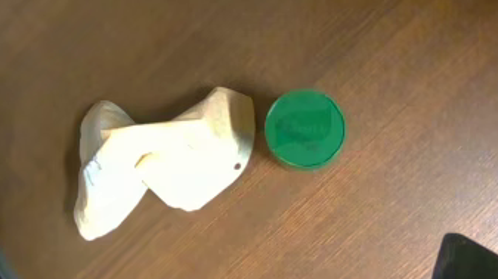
Query: find the forward offset of the green lid from the fingertips along the tool axis
Result: 28 cm
Query: How far do I shift left or right to line up with the green lid?
Result: right by 9 cm
Query: Fingertips to the crumpled white pouch, what's the distance?
Result: 36 cm
